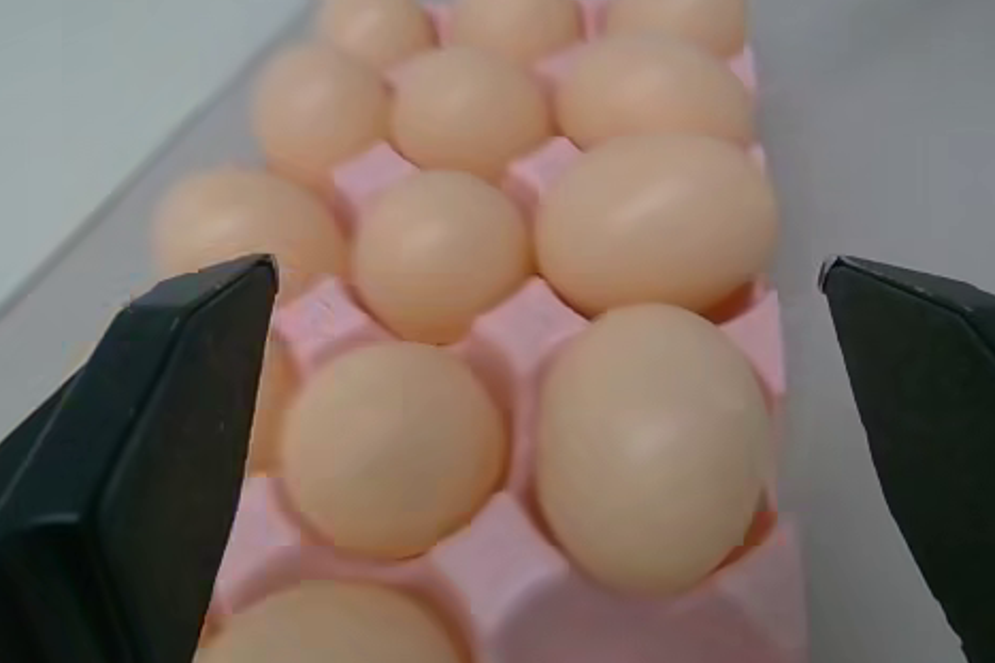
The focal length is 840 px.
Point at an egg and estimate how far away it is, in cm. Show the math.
Position in the image: (657, 218)
Endpoints: (535, 228), (775, 218)
Size in the image = √((775 - 535)² + (228 - 218)²) = 240 px
Physical size ≈ 4.9 cm
Depth = focal length × physical size / size in the image = 840 × 4.9 / 240 = 17.1 cm
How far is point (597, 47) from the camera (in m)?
0.221
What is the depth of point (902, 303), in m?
0.088
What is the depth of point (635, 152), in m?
0.176
